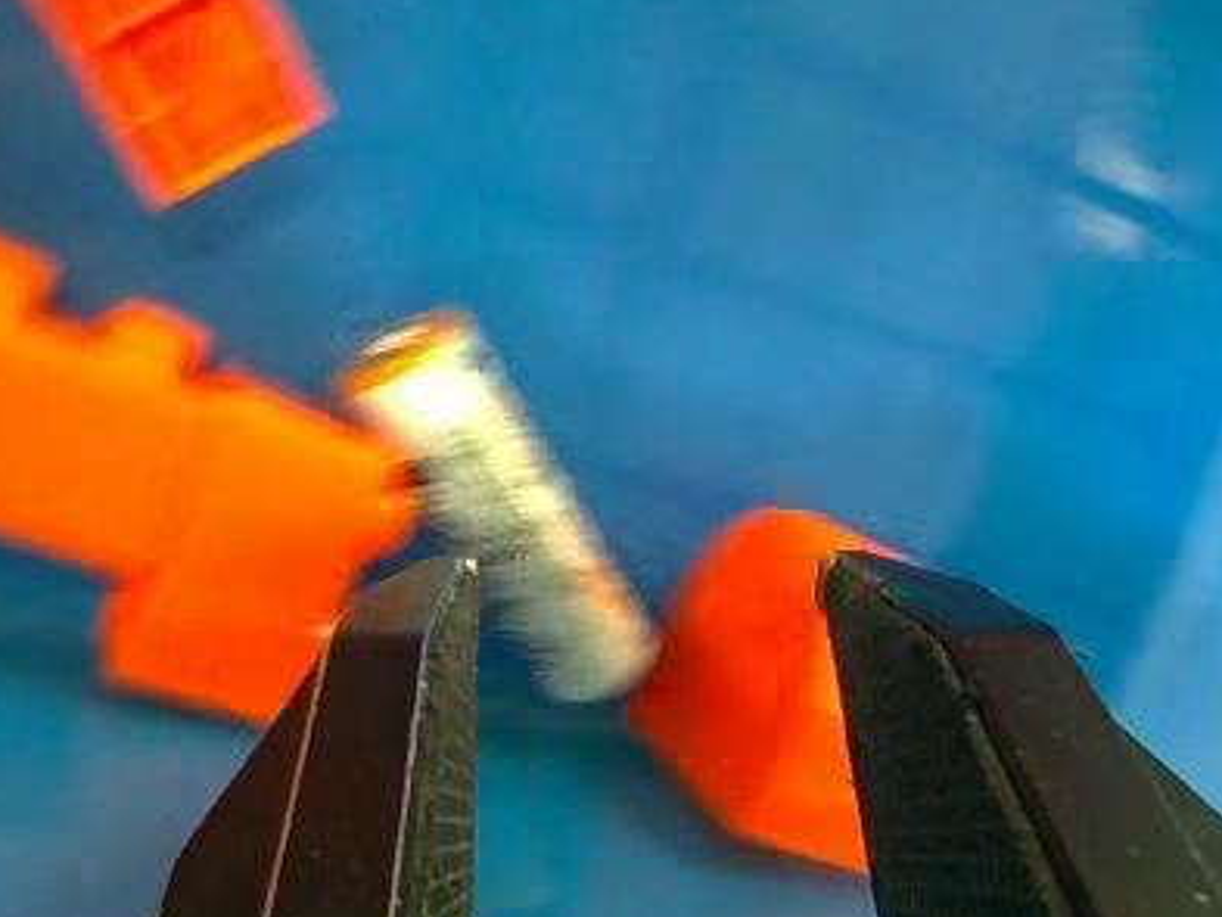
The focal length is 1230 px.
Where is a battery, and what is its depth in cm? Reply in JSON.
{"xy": [427, 383], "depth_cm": 12.6}
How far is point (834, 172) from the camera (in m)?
0.144
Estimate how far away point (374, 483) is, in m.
0.120
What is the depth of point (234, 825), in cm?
6.9
